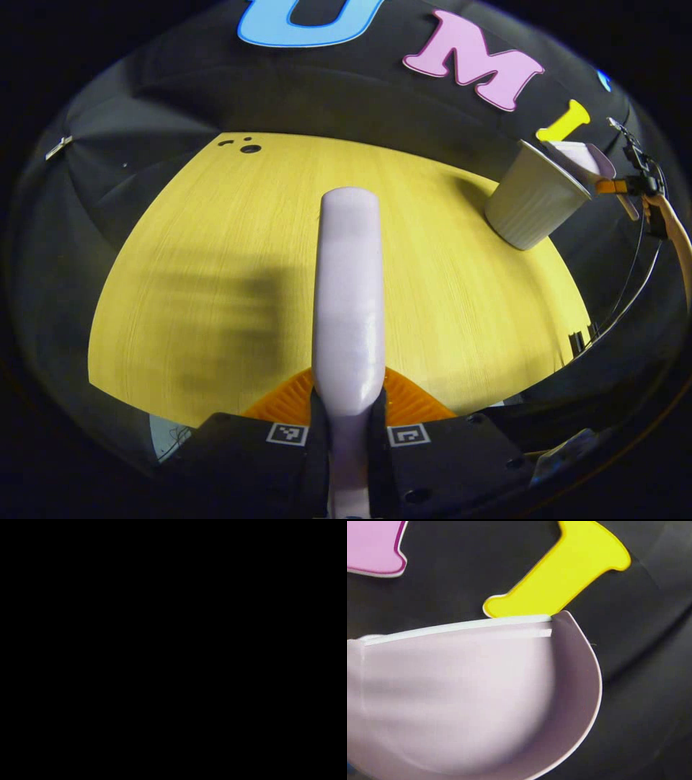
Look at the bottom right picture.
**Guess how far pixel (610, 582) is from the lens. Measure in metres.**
0.34 metres

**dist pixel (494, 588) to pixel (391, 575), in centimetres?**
17 centimetres

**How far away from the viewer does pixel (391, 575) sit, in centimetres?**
28 centimetres

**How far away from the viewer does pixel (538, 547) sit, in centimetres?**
29 centimetres

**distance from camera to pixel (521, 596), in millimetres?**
350 millimetres

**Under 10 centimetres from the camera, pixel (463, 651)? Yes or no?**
no

